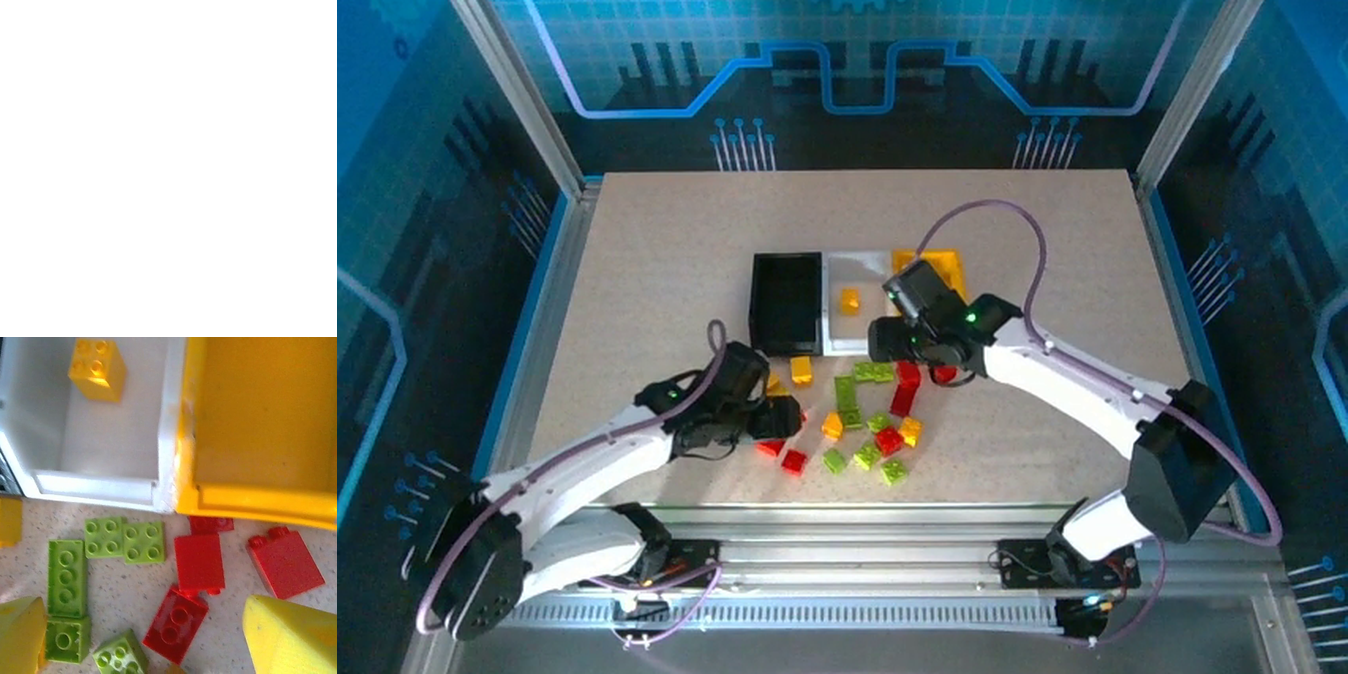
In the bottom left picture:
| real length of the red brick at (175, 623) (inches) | 1.8 |
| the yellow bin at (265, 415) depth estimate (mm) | 215 |
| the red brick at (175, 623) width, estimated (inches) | 1.2 |
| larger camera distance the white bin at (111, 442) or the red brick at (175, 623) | white bin |
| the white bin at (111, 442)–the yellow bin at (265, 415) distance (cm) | 12.7 |
